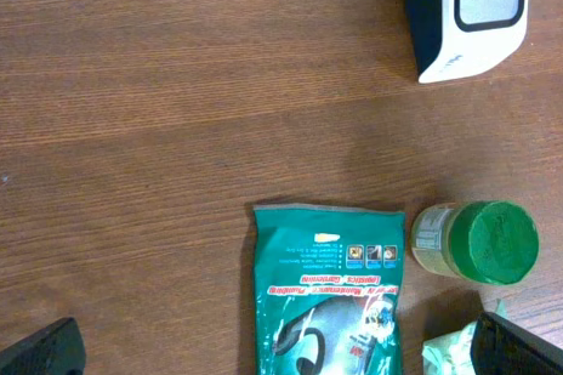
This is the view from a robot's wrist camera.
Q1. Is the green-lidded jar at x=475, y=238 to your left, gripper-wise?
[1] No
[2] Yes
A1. [1] No

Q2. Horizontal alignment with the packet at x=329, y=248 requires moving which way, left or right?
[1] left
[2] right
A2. [2] right

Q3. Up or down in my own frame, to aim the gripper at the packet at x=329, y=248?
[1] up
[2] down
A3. [2] down

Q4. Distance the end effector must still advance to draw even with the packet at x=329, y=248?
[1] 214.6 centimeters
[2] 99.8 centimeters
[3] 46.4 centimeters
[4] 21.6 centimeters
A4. [4] 21.6 centimeters

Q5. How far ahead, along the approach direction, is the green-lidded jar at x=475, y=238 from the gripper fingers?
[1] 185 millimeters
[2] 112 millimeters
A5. [1] 185 millimeters

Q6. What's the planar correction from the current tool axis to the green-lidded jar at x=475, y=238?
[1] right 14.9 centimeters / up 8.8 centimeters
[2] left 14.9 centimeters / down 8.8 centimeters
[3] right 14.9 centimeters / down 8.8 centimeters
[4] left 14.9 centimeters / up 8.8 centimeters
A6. [3] right 14.9 centimeters / down 8.8 centimeters

